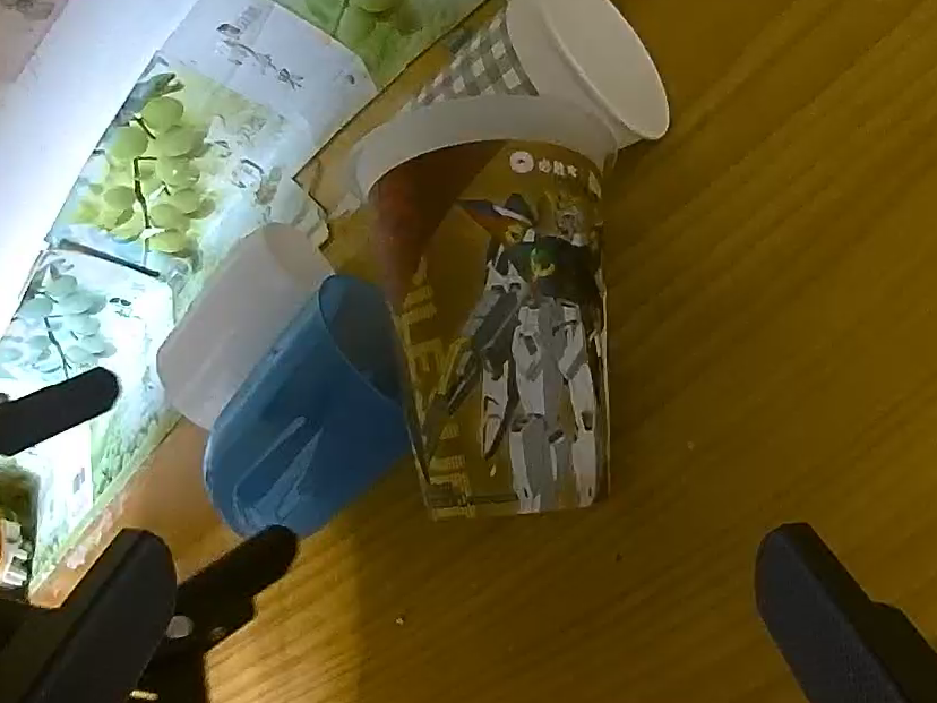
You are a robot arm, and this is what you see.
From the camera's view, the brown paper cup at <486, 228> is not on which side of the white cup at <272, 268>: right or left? Left.
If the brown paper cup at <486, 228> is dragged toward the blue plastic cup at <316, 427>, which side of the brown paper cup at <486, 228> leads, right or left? Left.
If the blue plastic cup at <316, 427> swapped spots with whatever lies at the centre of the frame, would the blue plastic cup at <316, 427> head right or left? Right.
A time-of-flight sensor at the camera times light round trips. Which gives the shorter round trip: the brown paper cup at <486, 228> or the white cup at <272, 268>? The brown paper cup.
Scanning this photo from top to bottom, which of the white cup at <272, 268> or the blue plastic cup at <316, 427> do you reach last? The blue plastic cup.
